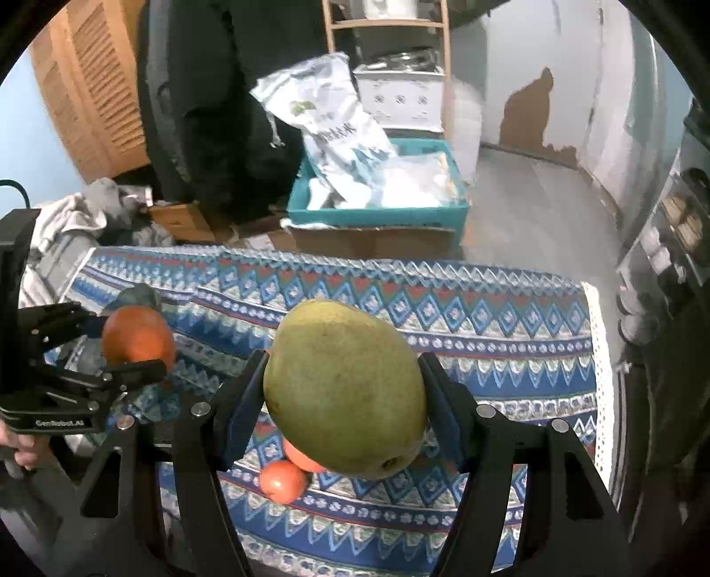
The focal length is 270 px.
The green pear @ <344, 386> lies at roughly 8 cm from the camera.
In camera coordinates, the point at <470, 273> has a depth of 33 cm.
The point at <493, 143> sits 124 cm from the camera.
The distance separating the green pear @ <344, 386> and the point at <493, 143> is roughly 168 cm.
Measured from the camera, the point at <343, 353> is 8 cm away.
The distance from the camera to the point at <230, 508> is 20 cm.
